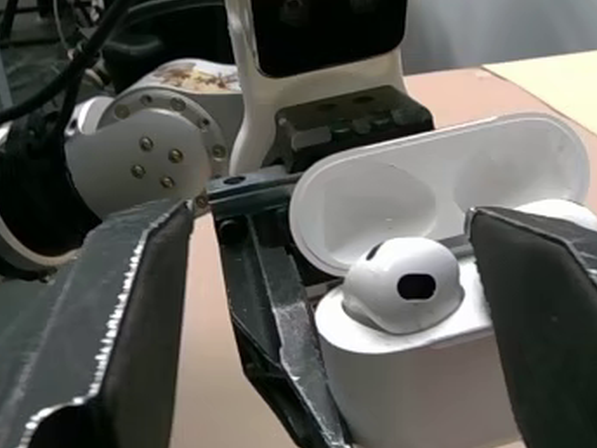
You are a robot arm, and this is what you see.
Between pixel <341, 334> and pixel <280, 134>, the one more in the foreground is pixel <341, 334>.
Pixel <280, 134> and pixel <250, 278> sit about 0.048 m from each other.
The depth of pixel <521, 155> is 0.130 m.
The z-distance from the camera to pixel <250, 278> is 0.145 m.
The estimated depth of pixel <349, 171> from the camera is 0.131 m.
Along the viewing axis, pixel <314, 141> lies beyond pixel <162, 414> by 0.089 m.
